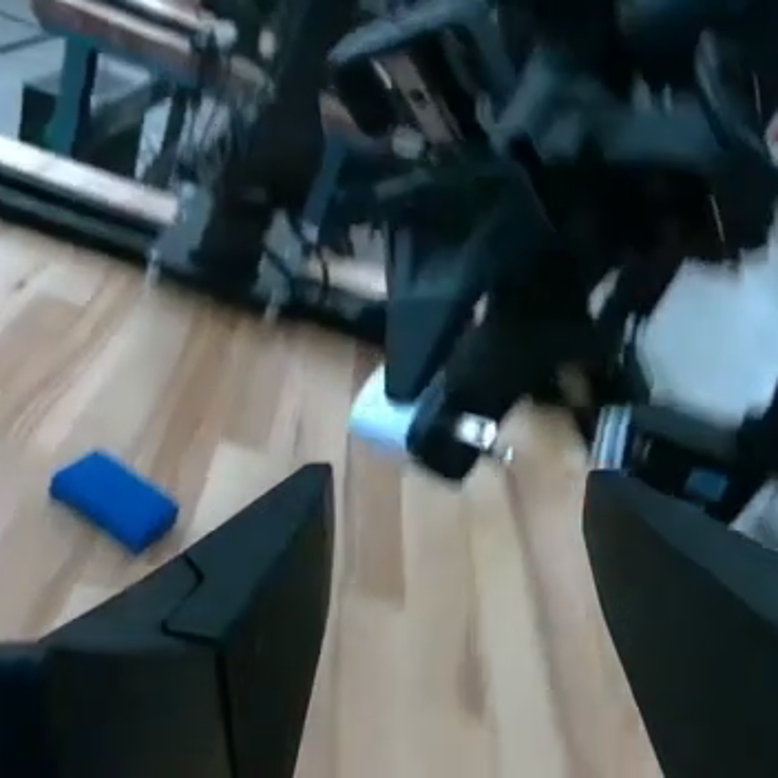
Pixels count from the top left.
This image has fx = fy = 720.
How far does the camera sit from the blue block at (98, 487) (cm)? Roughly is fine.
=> Depth: 38 centimeters.
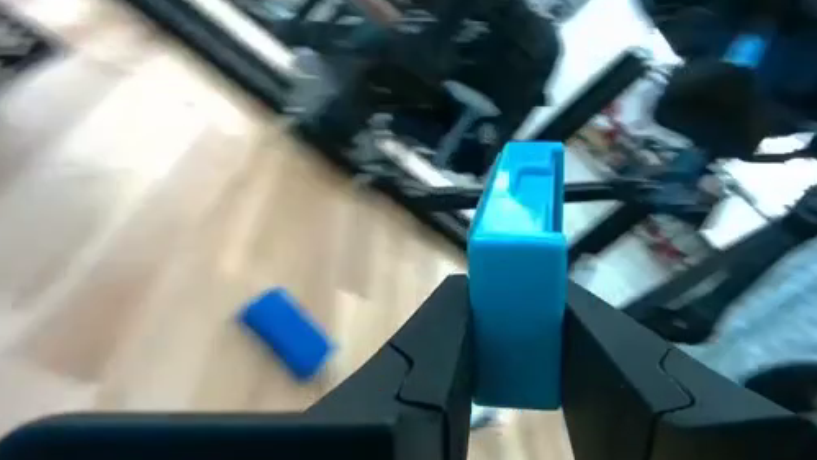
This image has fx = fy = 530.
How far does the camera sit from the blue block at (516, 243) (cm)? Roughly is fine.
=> Depth: 9 centimeters.
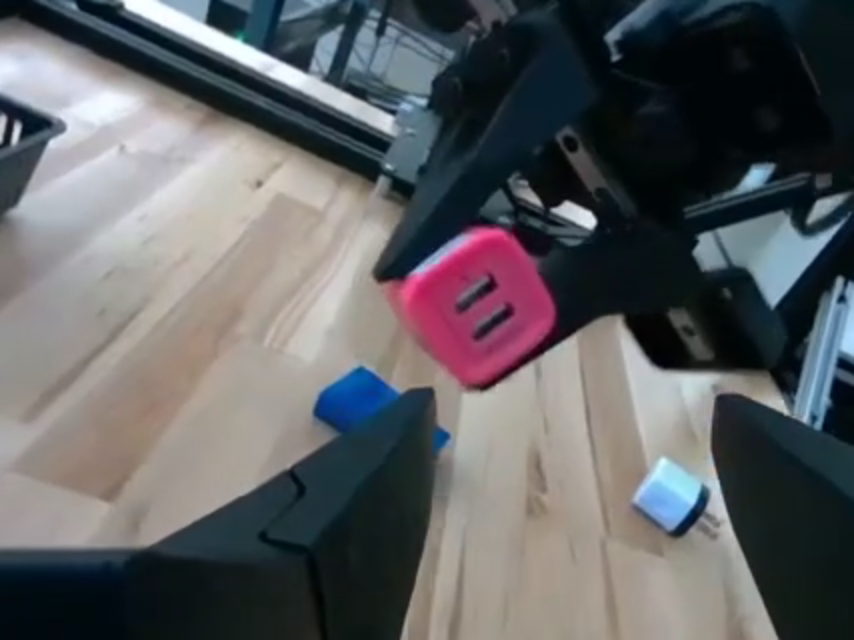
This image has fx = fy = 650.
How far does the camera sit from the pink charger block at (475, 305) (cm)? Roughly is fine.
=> Depth: 16 centimeters.
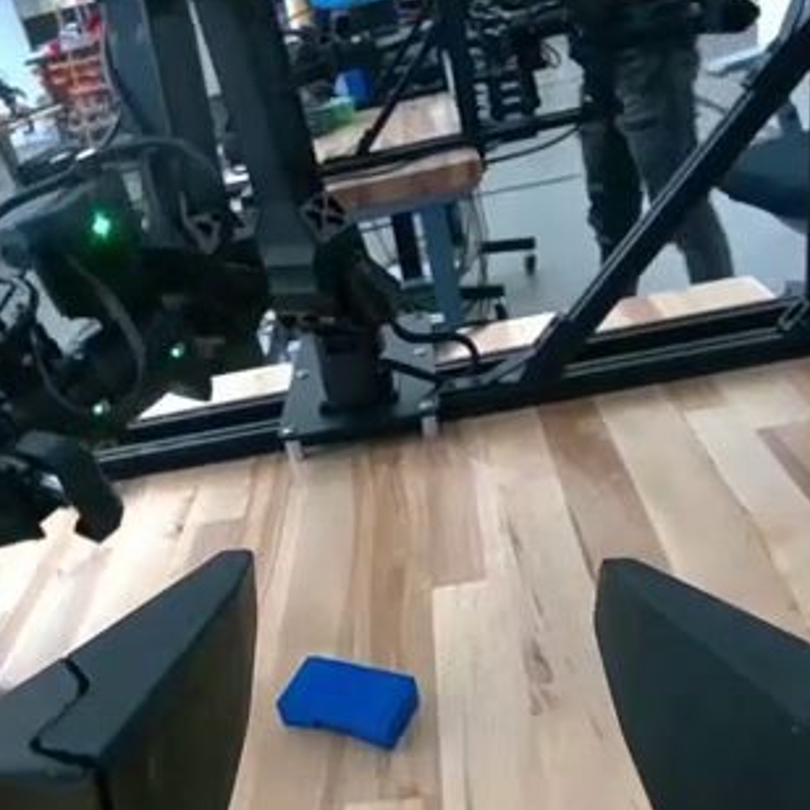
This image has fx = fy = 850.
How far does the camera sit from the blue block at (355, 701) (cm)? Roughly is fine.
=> Depth: 40 centimeters.
